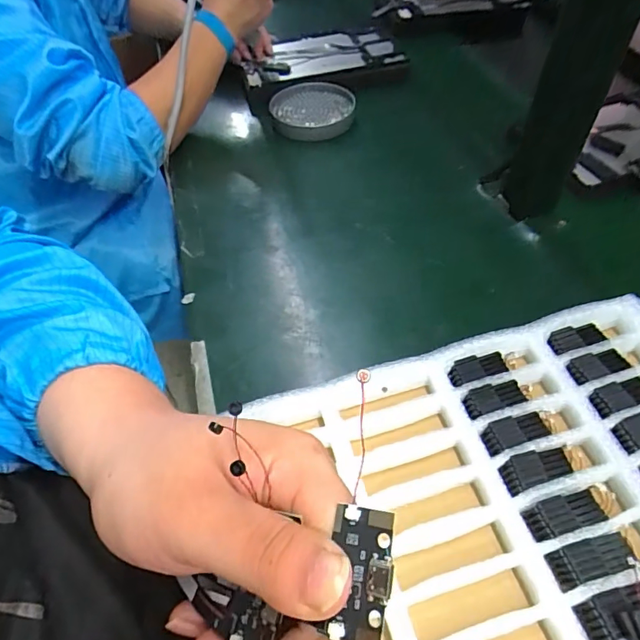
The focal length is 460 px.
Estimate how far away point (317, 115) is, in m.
0.636
